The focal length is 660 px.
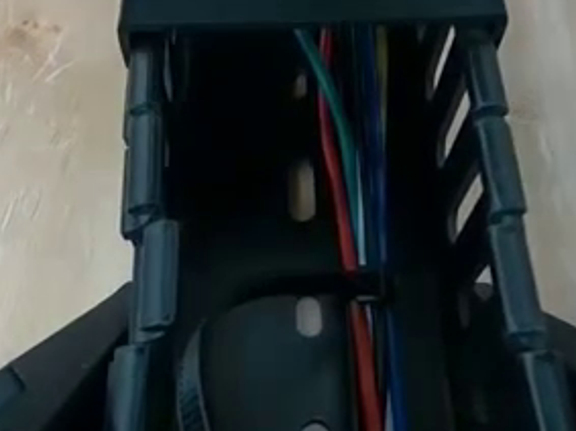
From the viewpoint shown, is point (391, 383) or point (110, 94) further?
point (110, 94)

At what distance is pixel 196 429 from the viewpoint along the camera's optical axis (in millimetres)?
101

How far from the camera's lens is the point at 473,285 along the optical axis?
0.316ft

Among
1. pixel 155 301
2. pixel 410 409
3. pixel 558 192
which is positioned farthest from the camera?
pixel 558 192

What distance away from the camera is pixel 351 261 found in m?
0.112

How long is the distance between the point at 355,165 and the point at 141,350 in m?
0.055

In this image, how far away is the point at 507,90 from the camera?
137 mm

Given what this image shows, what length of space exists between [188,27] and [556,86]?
3.38 inches

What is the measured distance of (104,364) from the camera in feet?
0.245

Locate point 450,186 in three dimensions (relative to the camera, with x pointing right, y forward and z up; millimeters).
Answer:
(24, 101, 5)

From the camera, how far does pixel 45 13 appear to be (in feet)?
0.474

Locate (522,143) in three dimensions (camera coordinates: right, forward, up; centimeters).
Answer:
(4.6, 13.2, 1.4)

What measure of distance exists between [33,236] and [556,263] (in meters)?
0.096

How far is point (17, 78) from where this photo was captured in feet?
0.448

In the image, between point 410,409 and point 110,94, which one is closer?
point 410,409

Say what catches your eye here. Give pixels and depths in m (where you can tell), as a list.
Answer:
- uncovered stretch [261,259]: 0.116 m
- black ziptie [351,291]: 0.111 m
- cables [363,415]

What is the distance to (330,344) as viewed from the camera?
0.366 ft
